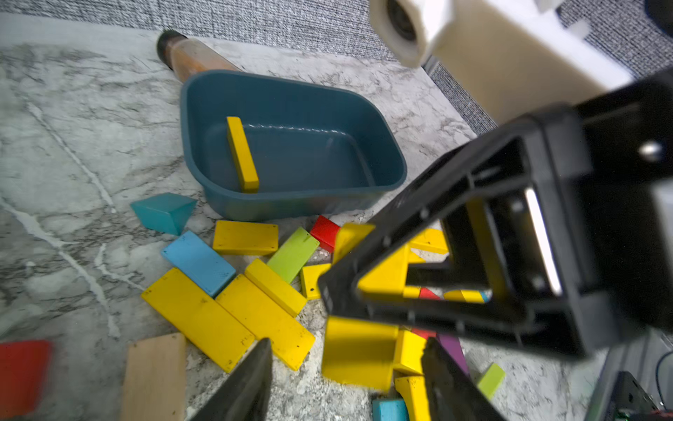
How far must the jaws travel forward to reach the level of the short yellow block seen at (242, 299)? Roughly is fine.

9 cm.

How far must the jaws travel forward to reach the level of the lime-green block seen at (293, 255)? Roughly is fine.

13 cm.

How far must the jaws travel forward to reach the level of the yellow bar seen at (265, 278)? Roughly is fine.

10 cm.

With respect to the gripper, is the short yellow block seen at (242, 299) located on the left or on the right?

left

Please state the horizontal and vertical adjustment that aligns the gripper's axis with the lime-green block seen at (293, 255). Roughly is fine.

Move 5 cm left and 6 cm down.

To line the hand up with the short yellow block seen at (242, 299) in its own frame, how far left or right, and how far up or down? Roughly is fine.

Go 9 cm left and 7 cm down.

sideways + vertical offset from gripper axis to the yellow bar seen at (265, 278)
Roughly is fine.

The gripper should go 7 cm left and 5 cm down.

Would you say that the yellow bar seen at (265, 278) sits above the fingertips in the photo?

Yes.

